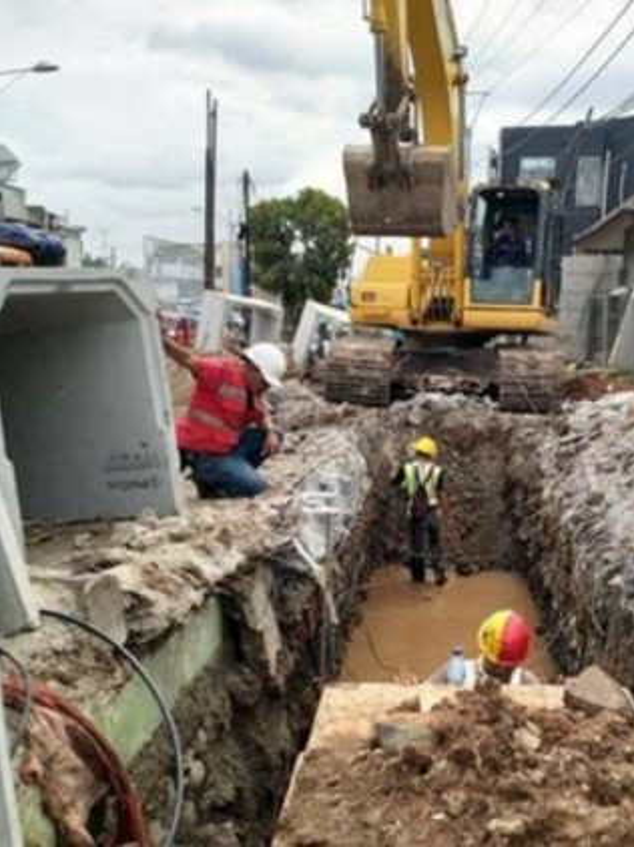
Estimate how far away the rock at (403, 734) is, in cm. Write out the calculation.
Edge pixels: (373, 734), (434, 737)
Actual size ≈ 22.5 cm
Apparent size = √((434 - 373)² + (737 - 734)²) = 61 px
Focal length ≈ 1070 px
Distance = focal length × actual size / apparent size = 1070 × 22.5 / 61 = 394.7 cm
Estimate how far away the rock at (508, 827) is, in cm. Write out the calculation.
Edge pixels: (485, 830), (527, 825)
Actual size ≈ 13.4 cm
Apparent size = √((527 - 485)² + (830 - 825)²) = 42 px
Distance = focal length × actual size / apparent size = 1070 × 13.4 / 42 = 341.4 cm
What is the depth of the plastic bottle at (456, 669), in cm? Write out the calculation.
Edge pixels: (457, 647), (457, 687)
Actual size ≈ 20.6 cm
Apparent size = 687 - 647 = 40 px
Distance = focal length × actual size / apparent size = 1070 × 20.6 / 40 = 551.0 cm
